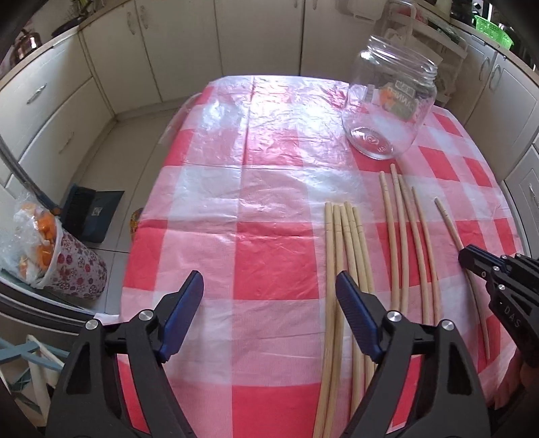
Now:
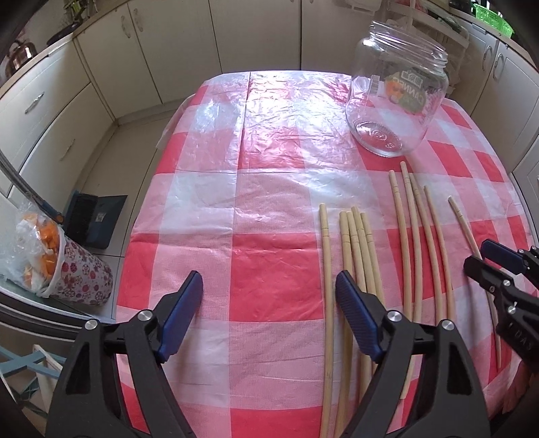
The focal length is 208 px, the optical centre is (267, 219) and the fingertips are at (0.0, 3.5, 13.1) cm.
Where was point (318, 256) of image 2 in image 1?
[314, 242]
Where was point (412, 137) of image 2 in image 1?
[402, 142]
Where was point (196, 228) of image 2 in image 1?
[204, 216]
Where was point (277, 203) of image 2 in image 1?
[278, 196]
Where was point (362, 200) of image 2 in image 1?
[354, 197]
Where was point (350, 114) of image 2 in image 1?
[346, 119]
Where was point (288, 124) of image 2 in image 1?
[289, 127]
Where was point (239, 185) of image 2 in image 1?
[243, 179]
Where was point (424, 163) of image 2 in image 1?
[413, 166]
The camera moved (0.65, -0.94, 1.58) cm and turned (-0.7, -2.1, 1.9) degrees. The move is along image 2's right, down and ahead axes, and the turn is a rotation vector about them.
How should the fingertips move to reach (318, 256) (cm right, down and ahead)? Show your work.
Same point in image 1: (314, 242)
Lens distortion: small
Without the rotation = (314, 242) rotated by (0.7, 2.1, -1.9) degrees = (323, 238)
Disparity in y = 238 - 256 = -18 px
Pixels from centre = 238 - 219 = 19 px
Depth = (focal length × move down - pixels from centre × move ahead) / disparity = (208 × (-0.94) - 19 × 1.58) / (-18) = (-195.52 - 30.02) / (-18) = -225.54 / (-18) = 12.5 cm
Right of the camera = (x - centre x) × depth / focal length = (318 - 267) × 12.5 / 208 = 3.1 cm
Down from the camera = (y - centre y) × depth / focal length = (256 - 219) × 12.5 / 208 = 2.2 cm
From the fingertips = (right, down, depth) - fingertips = (3.1, 2.2, 12.5) - (0.0, 3.5, 13.1) = (3.1, -1.3, -0.6) cm
Would the fingertips close on that exact spot? maybe
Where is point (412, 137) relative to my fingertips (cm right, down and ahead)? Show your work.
Same point in image 1: (402, 142)
Lens distortion: too large to triangulate
Depth by eye ≈ 14.7 cm
Right of the camera ≈ 13.4 cm
Down from the camera ≈ -7.5 cm
From the fingertips = (right, down, depth) - fingertips = (13.4, -7.5, 14.7) - (0.0, 3.5, 13.1) = (13.4, -11.0, 1.6) cm
Would the fingertips close on that exact spot? no
